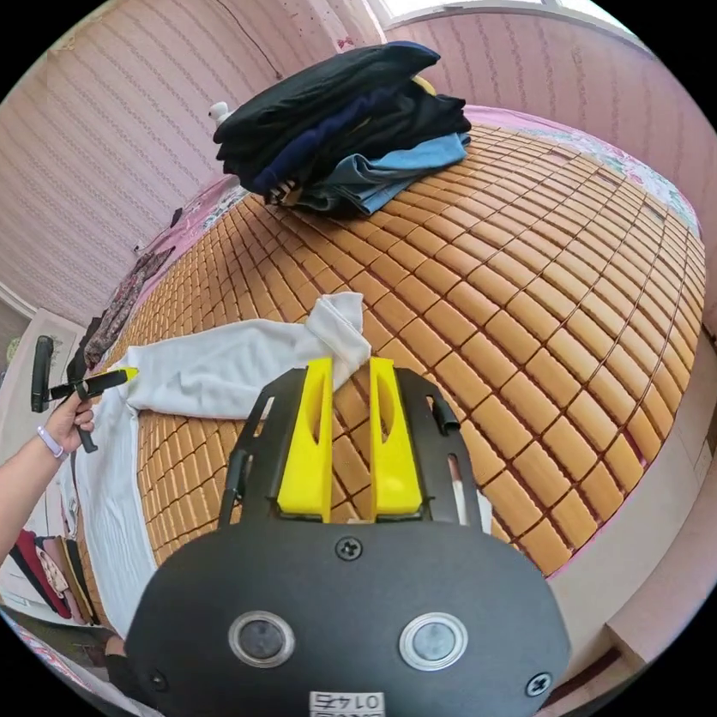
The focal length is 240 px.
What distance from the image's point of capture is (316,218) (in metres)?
0.29

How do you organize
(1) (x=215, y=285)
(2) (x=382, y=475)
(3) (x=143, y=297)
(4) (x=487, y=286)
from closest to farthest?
(2) (x=382, y=475) < (4) (x=487, y=286) < (1) (x=215, y=285) < (3) (x=143, y=297)

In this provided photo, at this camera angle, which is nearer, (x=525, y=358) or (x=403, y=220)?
(x=525, y=358)

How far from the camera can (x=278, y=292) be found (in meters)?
0.25

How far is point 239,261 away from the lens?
33.5cm

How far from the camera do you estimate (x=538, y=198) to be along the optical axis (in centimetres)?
17.3

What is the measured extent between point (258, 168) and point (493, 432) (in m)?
0.28

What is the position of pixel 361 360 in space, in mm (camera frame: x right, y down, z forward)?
(2, 1, 170)

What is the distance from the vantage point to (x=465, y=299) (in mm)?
163

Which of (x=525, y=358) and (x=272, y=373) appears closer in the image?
(x=525, y=358)

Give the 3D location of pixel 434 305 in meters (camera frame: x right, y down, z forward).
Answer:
(0.056, -0.039, 0.171)

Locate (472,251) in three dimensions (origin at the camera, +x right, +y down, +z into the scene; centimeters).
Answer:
(9.5, -8.8, 17.7)

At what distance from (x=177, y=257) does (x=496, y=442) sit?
0.81 meters

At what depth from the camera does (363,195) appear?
0.23 m

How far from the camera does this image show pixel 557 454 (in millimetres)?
103

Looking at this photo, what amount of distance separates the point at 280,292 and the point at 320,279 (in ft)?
0.17

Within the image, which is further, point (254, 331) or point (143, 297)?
point (143, 297)

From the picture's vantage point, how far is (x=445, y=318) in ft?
0.54

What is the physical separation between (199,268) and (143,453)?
35.6 cm

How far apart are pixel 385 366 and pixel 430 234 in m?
0.16

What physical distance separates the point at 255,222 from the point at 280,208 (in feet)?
0.20

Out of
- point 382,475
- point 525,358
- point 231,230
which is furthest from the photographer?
point 231,230

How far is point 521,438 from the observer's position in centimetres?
11.6
